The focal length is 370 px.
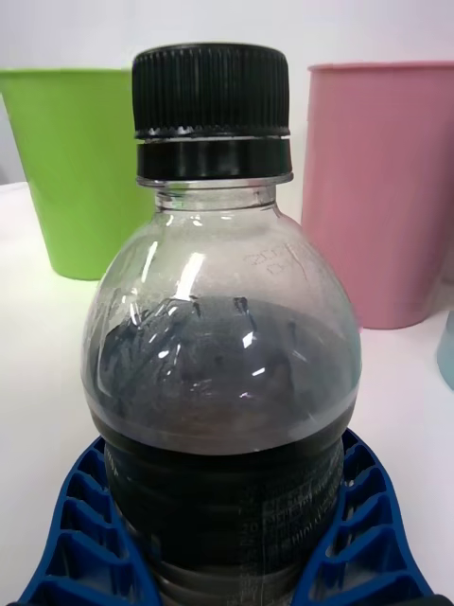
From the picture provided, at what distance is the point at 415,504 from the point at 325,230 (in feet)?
0.739

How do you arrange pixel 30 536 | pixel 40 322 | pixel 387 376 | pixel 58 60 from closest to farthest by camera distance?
1. pixel 30 536
2. pixel 387 376
3. pixel 40 322
4. pixel 58 60

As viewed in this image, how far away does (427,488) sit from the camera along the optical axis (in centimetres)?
22.1

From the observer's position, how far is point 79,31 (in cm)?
70.9

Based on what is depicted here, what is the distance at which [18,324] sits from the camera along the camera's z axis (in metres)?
0.379

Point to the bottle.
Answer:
(222,359)

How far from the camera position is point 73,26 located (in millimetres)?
716

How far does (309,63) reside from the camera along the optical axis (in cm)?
46.0

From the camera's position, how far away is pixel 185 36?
0.561 metres

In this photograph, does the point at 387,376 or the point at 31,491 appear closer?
the point at 31,491

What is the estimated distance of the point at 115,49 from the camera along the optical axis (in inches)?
26.25

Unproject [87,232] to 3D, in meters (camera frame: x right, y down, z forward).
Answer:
(-0.153, -0.083, 0.420)

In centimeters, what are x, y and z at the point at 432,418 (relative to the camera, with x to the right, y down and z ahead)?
(15.2, 8.1, 26.7)

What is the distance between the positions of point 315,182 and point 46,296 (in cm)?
31.8

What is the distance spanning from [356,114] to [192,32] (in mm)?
406

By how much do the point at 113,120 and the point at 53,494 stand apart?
0.338 m

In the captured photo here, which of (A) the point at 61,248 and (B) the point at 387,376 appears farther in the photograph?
(A) the point at 61,248

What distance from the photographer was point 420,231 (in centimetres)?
30.9
